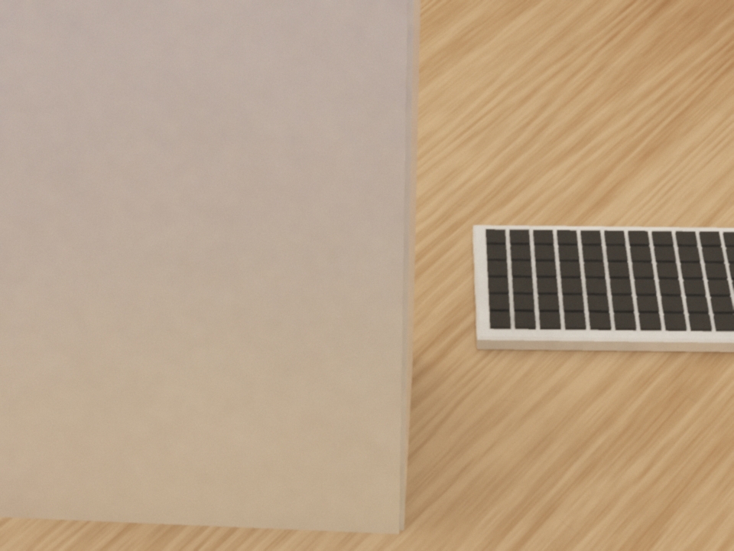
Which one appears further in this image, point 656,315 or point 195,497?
point 656,315

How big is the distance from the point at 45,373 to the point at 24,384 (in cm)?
1.8

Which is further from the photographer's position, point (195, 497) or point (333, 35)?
point (195, 497)

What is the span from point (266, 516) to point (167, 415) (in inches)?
4.57

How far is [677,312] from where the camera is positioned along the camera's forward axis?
1.392 m

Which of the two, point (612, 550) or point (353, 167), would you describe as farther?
point (612, 550)

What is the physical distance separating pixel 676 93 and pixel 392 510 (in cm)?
55.9

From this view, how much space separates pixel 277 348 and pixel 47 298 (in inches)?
5.73

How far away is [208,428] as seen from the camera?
119.1 cm

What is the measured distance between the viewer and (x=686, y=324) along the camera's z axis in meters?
1.380

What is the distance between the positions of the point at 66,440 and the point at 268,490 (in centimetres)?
14.0

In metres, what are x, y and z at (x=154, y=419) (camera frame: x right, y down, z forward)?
(-0.139, 0.094, 1.188)

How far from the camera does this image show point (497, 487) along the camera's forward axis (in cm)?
128.5

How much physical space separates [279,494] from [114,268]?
0.738ft

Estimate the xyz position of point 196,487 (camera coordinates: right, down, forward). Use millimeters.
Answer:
(-115, 143, 1232)

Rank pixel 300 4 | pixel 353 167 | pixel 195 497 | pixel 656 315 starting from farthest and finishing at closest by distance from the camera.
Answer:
1. pixel 656 315
2. pixel 195 497
3. pixel 353 167
4. pixel 300 4

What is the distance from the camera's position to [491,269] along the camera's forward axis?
56.08 inches

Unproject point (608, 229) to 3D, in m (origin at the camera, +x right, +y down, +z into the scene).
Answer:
(0.194, -0.037, 1.463)

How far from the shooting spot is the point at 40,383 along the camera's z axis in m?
1.170

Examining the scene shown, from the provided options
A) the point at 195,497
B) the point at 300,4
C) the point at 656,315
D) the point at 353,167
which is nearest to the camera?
the point at 300,4

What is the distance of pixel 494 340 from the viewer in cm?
137.6

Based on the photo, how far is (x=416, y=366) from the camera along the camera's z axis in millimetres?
1371

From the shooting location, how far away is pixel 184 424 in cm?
119.0
